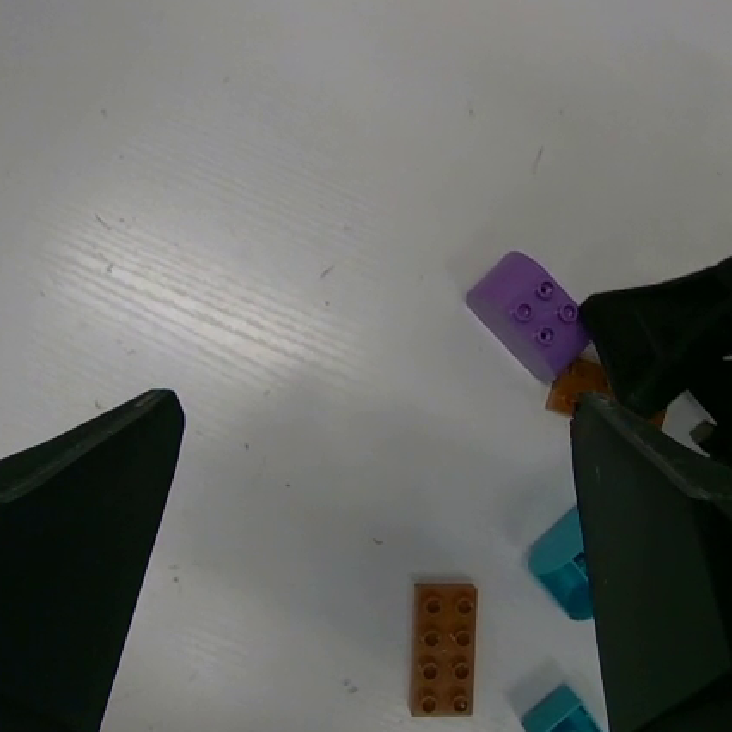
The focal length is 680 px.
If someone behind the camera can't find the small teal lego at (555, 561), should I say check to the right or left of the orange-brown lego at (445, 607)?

Right

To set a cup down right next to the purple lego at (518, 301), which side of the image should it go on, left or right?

Right

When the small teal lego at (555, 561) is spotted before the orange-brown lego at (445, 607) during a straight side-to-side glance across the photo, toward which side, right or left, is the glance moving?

Left

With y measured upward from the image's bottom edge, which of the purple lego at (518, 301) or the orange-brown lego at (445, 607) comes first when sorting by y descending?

The purple lego

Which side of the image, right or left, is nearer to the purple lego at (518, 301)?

Right

